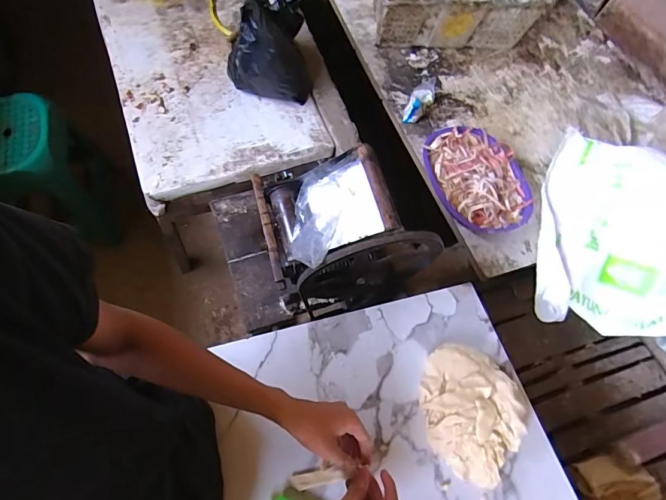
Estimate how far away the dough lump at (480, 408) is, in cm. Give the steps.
Opposite edges: (473, 347), (473, 484)
Real size ~ 20.2 cm
Size in the image = 484 - 347 = 137 px
Focal length ~ 400 px
Depth = focal length * real size / size in the image = 400 * 20.2 / 137 = 59.0 cm
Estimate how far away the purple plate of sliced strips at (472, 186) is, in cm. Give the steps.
Opposite edges: (429, 179), (526, 179)
Real size ~ 23.6 cm
Size in the image = 526 - 429 = 97 px
Depth = focal length * real size / size in the image = 400 * 23.6 / 97 = 97.3 cm
